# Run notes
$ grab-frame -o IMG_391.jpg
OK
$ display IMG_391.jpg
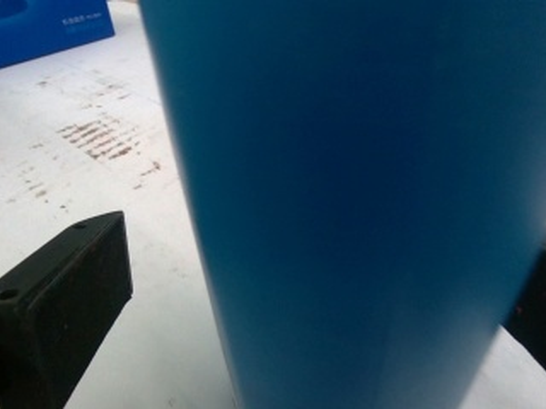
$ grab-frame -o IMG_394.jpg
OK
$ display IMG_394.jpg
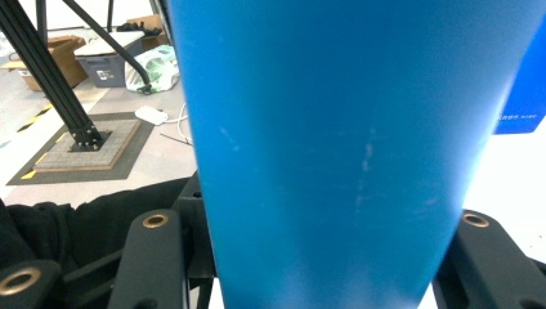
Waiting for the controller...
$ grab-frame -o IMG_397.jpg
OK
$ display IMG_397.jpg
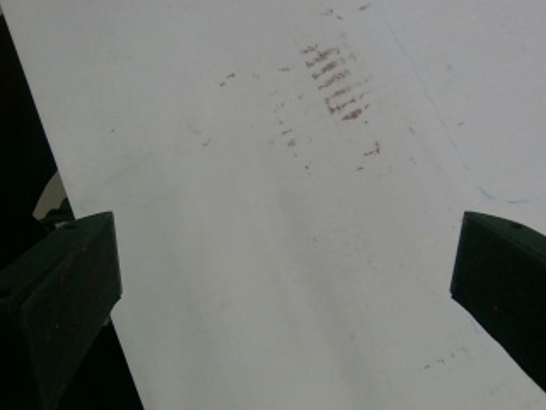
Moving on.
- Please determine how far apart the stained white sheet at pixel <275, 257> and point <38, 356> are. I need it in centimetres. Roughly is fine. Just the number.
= 23
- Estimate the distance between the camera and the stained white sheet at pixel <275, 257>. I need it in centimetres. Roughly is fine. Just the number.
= 29
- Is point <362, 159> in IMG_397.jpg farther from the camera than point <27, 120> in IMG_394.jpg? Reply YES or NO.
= NO.
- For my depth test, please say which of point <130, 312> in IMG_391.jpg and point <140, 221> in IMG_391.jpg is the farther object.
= point <140, 221> in IMG_391.jpg
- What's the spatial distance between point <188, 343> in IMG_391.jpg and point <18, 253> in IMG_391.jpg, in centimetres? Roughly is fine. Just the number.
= 10
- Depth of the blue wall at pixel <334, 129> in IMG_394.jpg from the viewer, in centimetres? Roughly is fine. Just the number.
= 4
